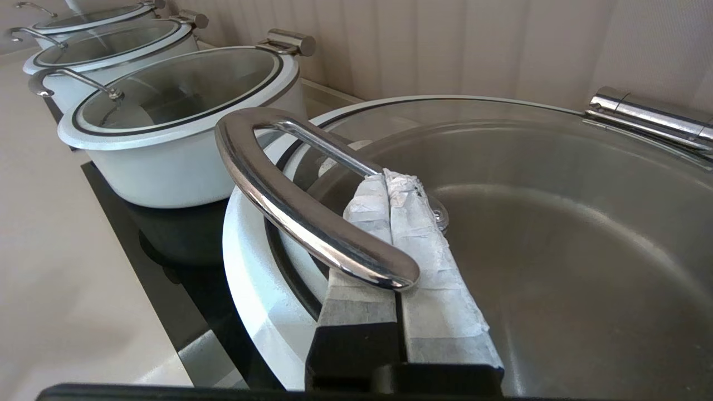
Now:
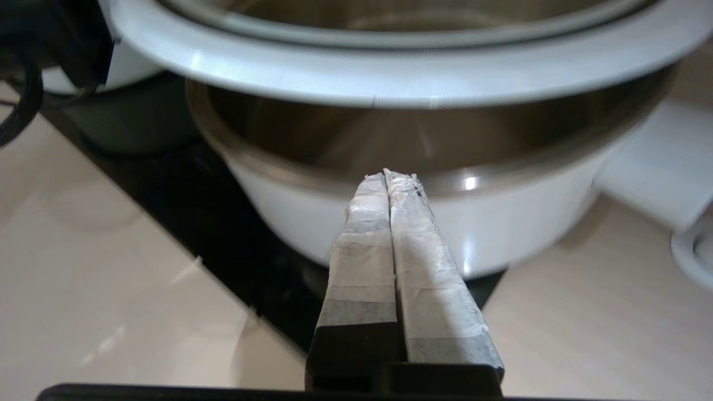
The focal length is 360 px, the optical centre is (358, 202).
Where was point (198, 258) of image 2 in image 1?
out of view
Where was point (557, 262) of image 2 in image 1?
out of view
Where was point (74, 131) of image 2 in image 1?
[136, 249]
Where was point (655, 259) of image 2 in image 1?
out of view
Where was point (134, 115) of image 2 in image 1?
[197, 241]
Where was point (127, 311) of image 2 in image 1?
out of view
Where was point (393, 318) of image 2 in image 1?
on the gripper
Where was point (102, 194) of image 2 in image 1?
[149, 340]
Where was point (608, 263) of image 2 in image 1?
out of view
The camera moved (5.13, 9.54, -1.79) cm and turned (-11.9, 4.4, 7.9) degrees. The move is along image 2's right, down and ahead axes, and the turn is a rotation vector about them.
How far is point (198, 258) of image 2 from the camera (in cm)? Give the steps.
Same point in image 1: out of view, so can't triangulate
Depth by eye ≈ 29.6 cm
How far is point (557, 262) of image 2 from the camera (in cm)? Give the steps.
Same point in image 1: out of view, so can't triangulate
Depth by eye ≈ 25.3 cm
